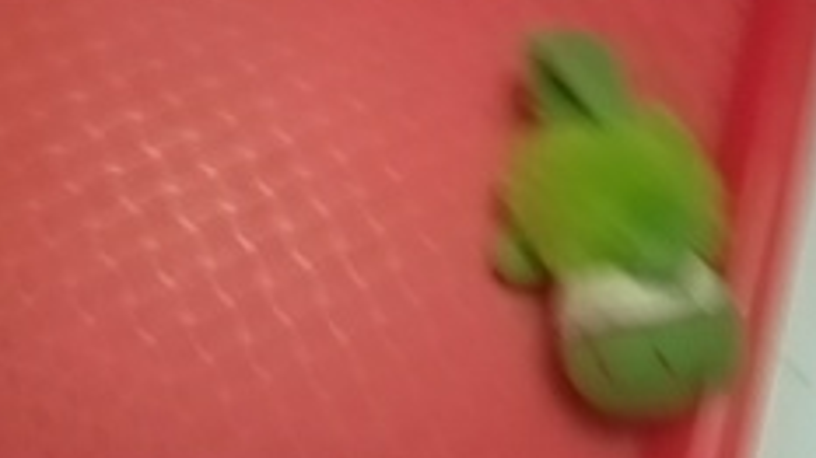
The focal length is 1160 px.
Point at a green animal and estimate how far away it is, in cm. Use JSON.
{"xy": [611, 197], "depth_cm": 23.0}
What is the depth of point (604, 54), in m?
0.250
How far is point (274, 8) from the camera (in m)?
0.247
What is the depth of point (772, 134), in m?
0.251
